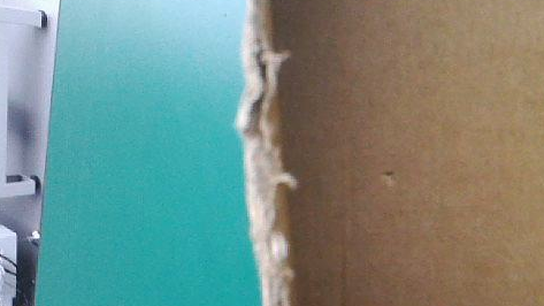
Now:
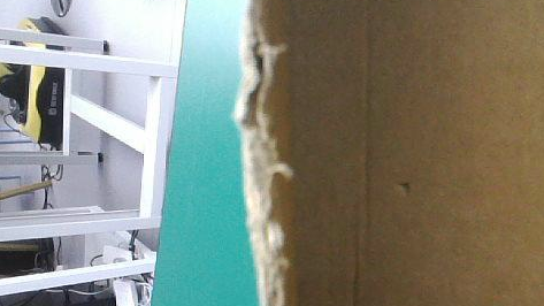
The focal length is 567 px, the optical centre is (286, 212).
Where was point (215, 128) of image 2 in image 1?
[121, 74]
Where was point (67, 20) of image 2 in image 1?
out of view
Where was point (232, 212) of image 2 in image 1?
[151, 176]
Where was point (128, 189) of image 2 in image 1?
out of view
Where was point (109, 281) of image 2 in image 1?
out of view
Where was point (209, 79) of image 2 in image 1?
[109, 13]
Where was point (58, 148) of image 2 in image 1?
out of view
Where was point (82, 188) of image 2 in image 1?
out of view
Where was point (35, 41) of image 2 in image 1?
out of view
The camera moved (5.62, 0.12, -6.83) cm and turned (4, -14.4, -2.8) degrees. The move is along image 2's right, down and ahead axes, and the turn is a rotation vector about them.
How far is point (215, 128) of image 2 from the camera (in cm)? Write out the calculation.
In image 1: (121, 74)
Lens distortion: small
Without the rotation = (121, 74) rotated by (-4, 14.4, 2.8) degrees = (275, 116)
Parallax in x = 275 − 215 = 60 px
Pixels from centre = 275 − 286 = -11 px
Depth = (focal length × move right − pixels from centre × move ahead) / parallax = (567 × 5.62 − (-11) × (-6.83)) / 60 = (3186.54 − 75.13) / 60 = 3111.41 / 60 = 51.9 cm
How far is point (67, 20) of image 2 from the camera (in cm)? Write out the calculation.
In image 1: out of view, so can't triangulate
Estimated depth ≈ 353.8 cm
